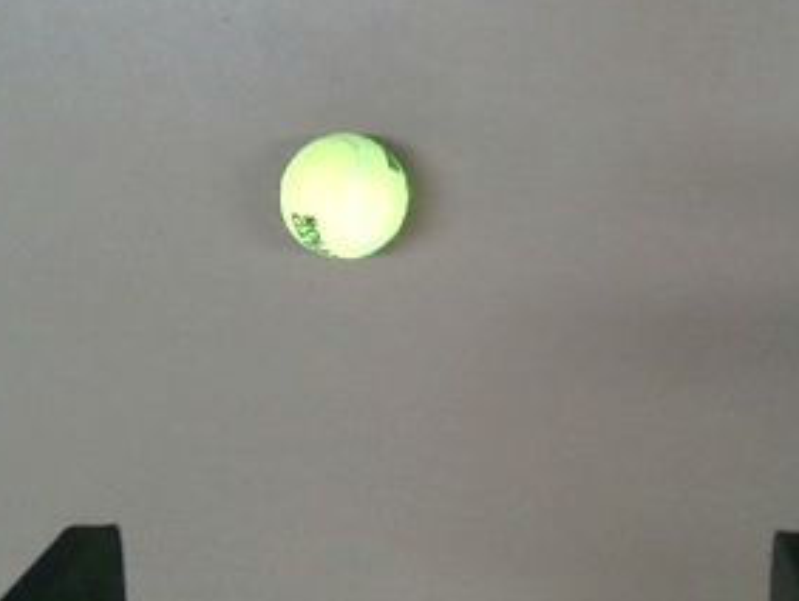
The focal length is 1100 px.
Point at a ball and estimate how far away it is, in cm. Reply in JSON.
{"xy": [341, 182], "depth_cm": 58.0}
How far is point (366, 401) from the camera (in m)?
0.646
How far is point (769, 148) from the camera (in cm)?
62.7
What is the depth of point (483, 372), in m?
0.644
